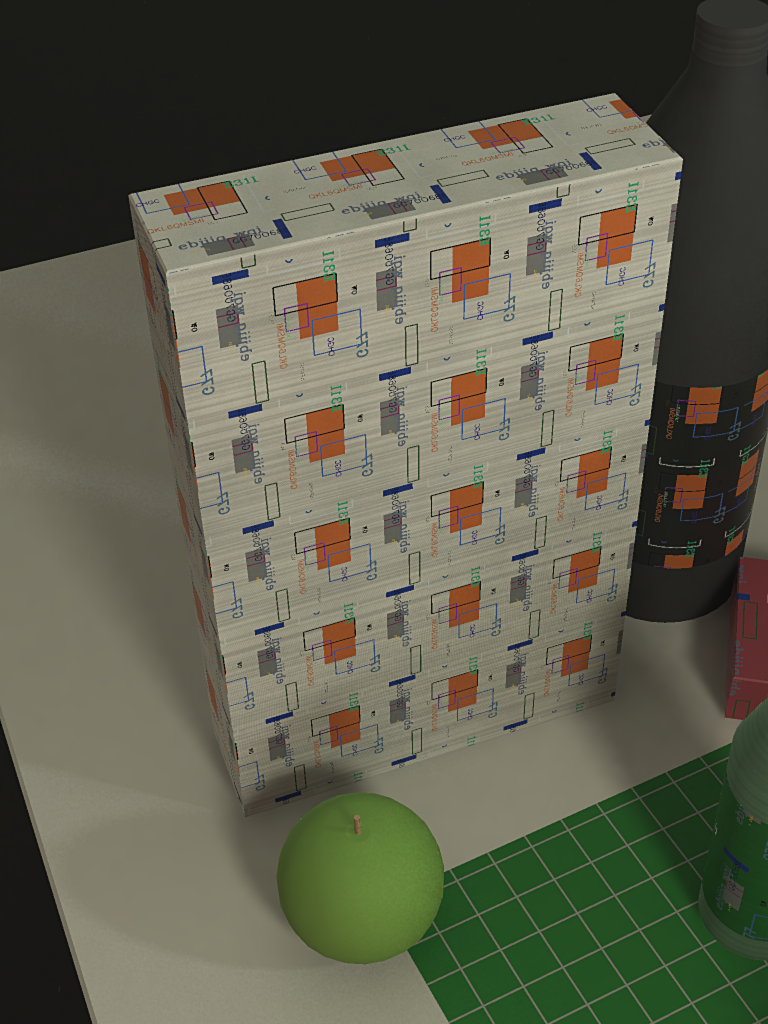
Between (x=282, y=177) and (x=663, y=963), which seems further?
(x=663, y=963)

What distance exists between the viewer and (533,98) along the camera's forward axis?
2.45 m

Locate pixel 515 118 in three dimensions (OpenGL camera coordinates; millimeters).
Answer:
(49, 147, -559)

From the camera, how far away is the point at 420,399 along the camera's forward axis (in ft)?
1.86

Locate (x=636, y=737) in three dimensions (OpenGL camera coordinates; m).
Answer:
(0.122, -0.109, -0.724)

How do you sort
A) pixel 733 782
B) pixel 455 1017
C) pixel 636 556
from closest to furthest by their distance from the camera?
pixel 733 782
pixel 455 1017
pixel 636 556

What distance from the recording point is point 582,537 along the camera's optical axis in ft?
2.14

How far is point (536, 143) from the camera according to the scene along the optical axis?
54.5 cm

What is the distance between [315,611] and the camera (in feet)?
2.04

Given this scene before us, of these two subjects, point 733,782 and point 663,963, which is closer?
point 733,782

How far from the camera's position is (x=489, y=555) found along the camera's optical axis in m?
0.64

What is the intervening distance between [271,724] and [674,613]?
0.769 feet

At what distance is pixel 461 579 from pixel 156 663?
0.660 ft

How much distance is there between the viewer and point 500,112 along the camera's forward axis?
2.42 m

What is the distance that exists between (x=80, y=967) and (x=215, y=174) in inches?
71.04

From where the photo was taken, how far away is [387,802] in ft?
2.06

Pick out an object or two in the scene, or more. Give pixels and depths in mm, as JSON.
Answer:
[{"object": "box", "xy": [410, 432], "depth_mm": 575}]

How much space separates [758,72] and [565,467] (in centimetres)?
17.7
